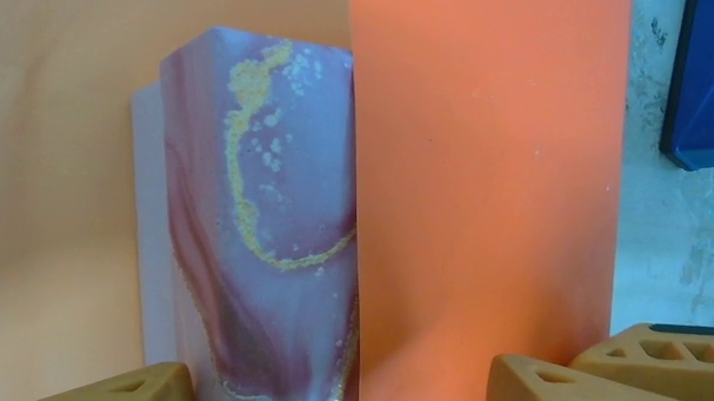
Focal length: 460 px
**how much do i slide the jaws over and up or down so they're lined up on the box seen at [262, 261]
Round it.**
Correction is 1 in left and 1 in up.

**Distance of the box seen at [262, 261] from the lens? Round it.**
Roughly 3 in.

